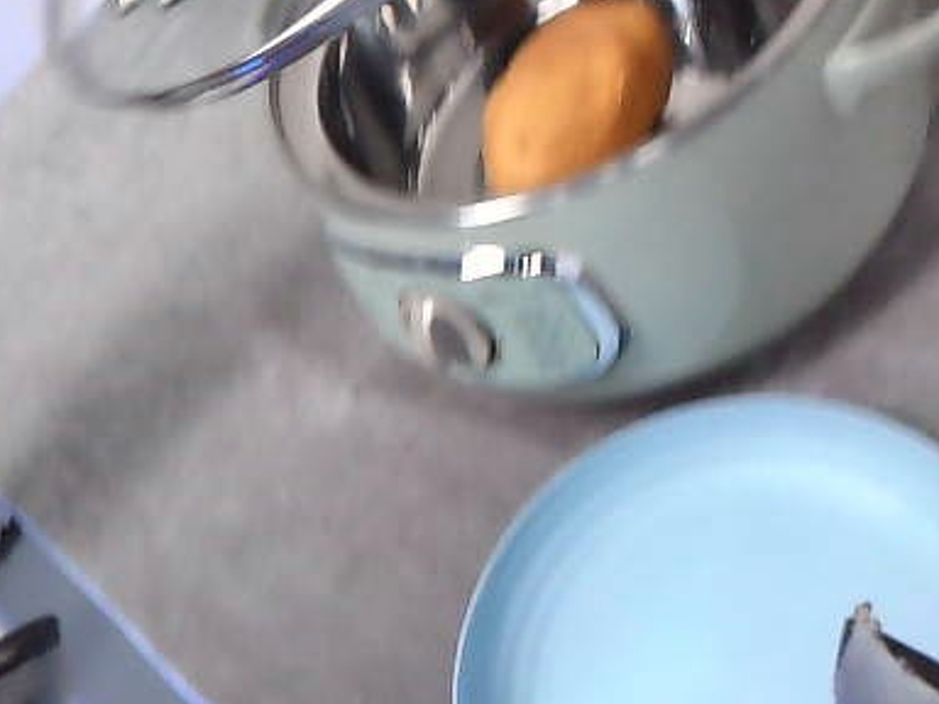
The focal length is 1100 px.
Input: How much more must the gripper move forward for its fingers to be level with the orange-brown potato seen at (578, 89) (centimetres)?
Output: 31.9
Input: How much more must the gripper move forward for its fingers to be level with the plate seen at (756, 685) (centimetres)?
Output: 20.5
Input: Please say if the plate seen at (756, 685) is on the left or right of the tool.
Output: right
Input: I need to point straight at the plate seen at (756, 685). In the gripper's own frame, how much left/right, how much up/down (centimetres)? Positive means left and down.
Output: [-10.3, 14.4]
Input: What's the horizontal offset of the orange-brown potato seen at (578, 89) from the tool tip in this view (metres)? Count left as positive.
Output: -0.046
